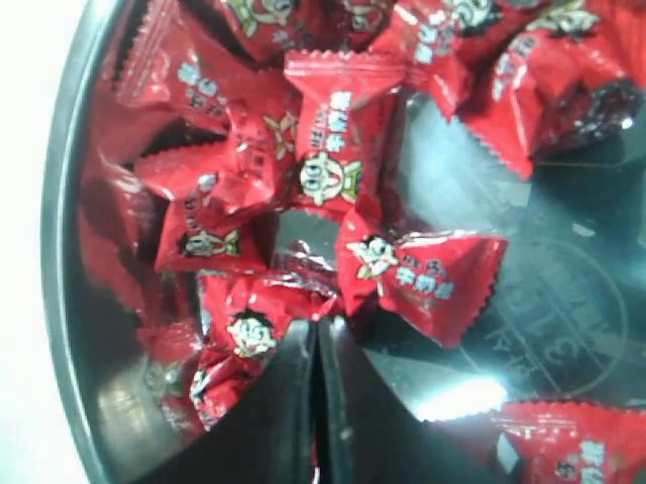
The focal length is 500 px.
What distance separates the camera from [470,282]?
111 millimetres

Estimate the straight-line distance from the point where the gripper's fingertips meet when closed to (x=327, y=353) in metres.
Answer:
0.024

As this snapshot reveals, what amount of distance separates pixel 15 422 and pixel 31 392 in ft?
0.080

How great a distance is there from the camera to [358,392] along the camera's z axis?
0.083 metres

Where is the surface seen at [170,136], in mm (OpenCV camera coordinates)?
(-40, -22, 133)

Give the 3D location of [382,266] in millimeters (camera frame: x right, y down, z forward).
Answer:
(13, 10, 109)

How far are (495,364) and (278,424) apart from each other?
67 millimetres

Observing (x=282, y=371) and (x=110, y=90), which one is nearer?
(x=282, y=371)

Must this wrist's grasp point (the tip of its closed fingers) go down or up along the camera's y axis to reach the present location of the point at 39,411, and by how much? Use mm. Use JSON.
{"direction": "down", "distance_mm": 51}

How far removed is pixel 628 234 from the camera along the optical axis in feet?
0.340

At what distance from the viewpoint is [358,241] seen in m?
0.110

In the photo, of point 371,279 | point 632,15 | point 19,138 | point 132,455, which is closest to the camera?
point 632,15

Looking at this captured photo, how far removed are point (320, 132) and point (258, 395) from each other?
58 millimetres

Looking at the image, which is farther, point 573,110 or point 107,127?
point 107,127

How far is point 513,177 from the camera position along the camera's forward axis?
0.111m

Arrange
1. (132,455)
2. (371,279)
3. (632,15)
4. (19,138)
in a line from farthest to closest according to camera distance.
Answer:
(19,138) > (132,455) > (371,279) > (632,15)

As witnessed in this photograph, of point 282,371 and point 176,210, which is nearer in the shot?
point 282,371

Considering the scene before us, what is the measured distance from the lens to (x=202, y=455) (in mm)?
64

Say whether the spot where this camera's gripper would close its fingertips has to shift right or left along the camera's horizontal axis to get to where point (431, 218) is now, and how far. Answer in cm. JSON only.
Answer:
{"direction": "right", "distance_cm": 2.7}

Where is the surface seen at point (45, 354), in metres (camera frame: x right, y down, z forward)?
(-0.115, 0.056, 0.210)

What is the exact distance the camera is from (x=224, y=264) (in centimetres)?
14.4

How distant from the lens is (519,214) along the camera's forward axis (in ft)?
0.368

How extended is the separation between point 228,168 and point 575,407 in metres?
0.094

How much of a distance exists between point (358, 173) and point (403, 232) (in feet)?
0.065

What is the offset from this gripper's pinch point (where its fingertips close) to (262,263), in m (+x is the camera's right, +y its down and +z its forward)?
(-0.017, -0.019, 0.026)

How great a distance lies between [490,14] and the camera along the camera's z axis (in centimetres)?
9.4

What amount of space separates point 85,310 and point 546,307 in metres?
0.118
